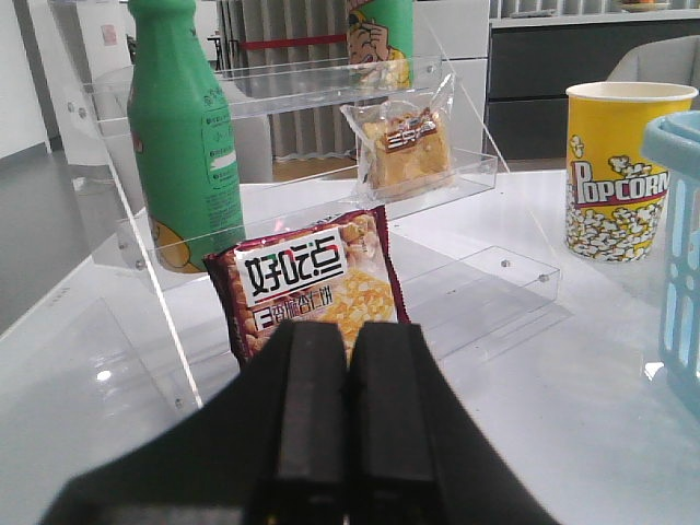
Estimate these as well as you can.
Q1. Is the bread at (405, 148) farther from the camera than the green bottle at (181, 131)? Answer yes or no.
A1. yes

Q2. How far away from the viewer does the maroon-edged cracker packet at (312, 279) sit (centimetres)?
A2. 36.9 cm, roughly.

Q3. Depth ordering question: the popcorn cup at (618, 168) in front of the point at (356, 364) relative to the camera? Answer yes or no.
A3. no

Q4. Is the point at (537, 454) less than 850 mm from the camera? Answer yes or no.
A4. yes

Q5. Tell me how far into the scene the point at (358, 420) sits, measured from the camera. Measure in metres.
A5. Estimated at 0.082 m.

